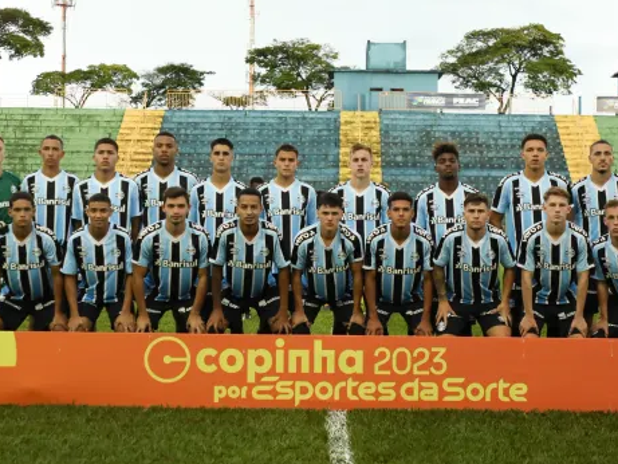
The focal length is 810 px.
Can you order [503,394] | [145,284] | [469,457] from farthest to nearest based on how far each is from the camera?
[145,284] → [503,394] → [469,457]

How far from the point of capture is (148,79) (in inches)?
1862

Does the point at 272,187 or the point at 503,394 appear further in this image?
the point at 272,187

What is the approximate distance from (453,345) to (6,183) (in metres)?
3.74

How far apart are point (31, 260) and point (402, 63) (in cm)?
3134

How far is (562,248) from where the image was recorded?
17.6 ft

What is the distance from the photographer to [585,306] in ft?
18.5

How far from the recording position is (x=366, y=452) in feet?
13.4

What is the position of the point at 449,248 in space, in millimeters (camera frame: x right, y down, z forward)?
(944, 112, 5417)

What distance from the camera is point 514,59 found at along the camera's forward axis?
4169 cm

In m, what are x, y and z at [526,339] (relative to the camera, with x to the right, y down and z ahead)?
(1.31, 0.65, 4.86)

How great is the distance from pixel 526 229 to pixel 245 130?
22533mm

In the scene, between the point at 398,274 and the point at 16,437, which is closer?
the point at 16,437

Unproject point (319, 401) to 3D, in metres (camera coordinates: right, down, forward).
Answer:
(0.07, 1.03, 4.91)

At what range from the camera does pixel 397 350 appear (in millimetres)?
4872

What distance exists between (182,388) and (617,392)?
8.67 feet

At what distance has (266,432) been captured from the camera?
174 inches

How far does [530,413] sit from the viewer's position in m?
4.83

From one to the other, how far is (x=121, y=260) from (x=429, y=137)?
902 inches

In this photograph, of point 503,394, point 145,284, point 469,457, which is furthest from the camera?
point 145,284

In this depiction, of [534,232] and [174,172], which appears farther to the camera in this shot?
[174,172]

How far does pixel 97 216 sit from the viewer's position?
5442mm

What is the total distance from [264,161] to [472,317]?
829 inches
